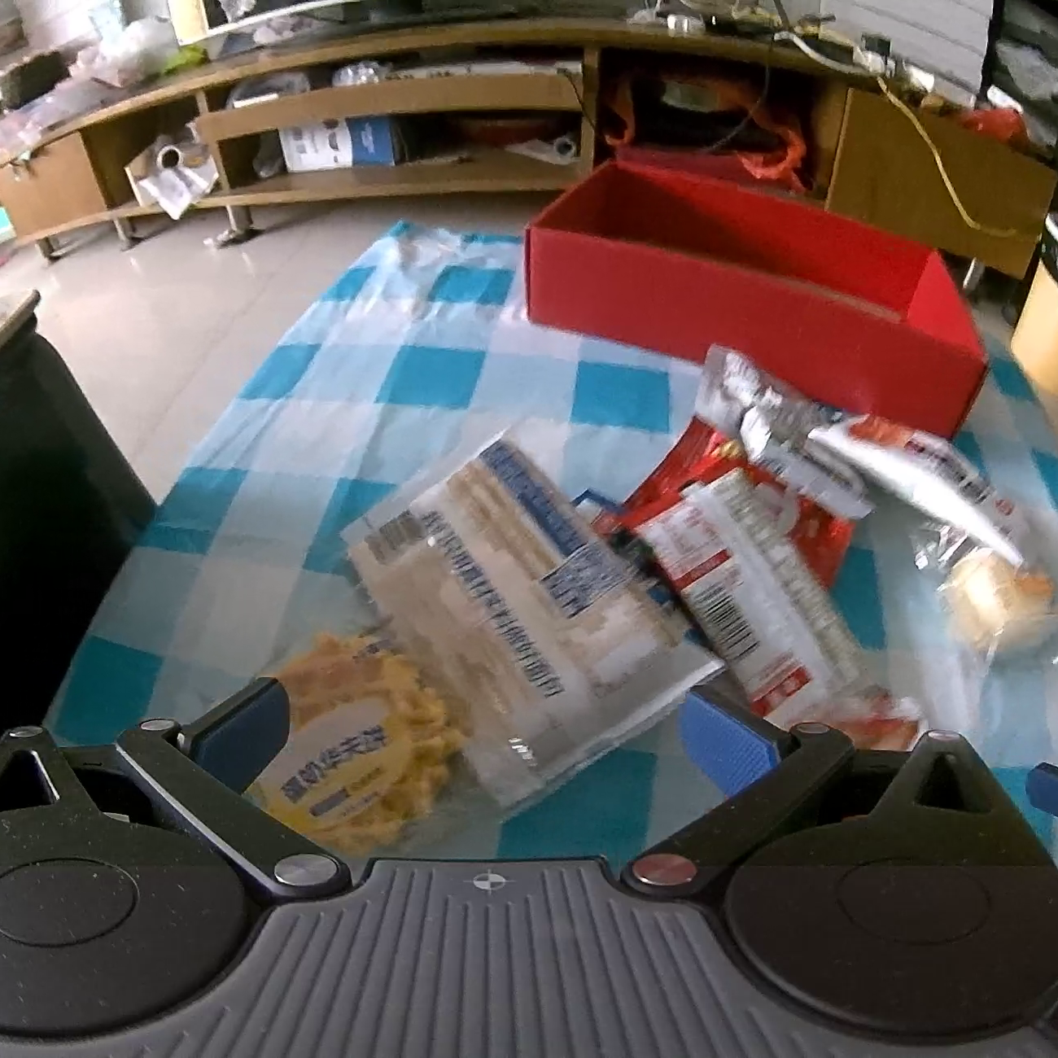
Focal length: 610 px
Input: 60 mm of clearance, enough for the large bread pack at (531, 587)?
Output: no
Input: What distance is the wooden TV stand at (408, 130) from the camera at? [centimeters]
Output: 91.4 cm
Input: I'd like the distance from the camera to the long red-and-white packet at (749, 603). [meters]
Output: 0.227 m
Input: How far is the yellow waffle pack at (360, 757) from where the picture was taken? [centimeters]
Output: 19.3 cm
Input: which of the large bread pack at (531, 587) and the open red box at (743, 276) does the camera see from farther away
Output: the open red box
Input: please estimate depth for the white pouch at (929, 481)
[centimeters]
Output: 23.2 cm
